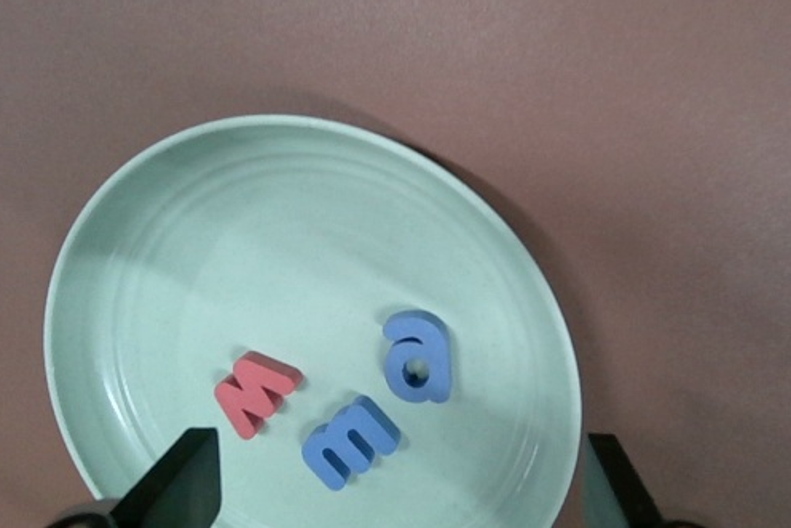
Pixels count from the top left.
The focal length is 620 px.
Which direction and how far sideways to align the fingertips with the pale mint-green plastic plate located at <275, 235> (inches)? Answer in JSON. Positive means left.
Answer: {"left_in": 2.1}
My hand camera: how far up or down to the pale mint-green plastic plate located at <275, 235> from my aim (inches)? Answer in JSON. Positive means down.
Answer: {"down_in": -2.1}
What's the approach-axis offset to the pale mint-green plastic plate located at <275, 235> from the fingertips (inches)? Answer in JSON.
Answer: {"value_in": 2.8}
